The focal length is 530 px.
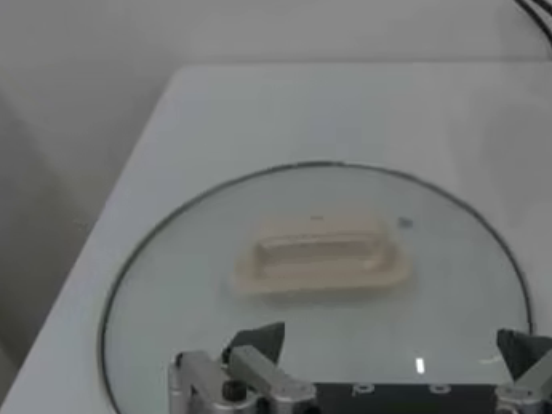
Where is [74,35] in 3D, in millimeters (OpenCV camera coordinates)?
(-201, -174, 579)

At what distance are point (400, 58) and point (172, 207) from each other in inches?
12.55

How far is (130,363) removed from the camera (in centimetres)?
31.3

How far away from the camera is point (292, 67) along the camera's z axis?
58.5 centimetres

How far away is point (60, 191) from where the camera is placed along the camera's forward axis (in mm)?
696

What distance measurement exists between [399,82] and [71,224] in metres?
0.455

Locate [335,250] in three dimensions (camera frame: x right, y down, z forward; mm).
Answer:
(36, 26, 316)

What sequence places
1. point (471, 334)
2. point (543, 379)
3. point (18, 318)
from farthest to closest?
1. point (18, 318)
2. point (471, 334)
3. point (543, 379)

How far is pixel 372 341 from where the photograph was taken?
310 mm

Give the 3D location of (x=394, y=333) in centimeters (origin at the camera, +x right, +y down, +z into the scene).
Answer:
(7.2, 7.6, 31.2)

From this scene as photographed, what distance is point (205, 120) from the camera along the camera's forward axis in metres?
0.517

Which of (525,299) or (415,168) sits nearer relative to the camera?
(525,299)

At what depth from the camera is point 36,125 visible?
2.110ft

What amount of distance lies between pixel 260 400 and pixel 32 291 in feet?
2.372

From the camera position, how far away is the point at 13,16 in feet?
1.865

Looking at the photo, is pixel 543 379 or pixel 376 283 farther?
pixel 376 283

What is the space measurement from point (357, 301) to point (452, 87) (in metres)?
0.311

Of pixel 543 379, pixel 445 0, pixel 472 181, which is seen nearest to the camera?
pixel 543 379

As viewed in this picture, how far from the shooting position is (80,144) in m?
0.657

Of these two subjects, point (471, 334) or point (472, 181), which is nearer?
point (471, 334)

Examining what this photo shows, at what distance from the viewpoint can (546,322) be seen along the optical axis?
31.0cm

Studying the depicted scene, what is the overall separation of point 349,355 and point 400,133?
245 mm

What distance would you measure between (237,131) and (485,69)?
0.952 feet
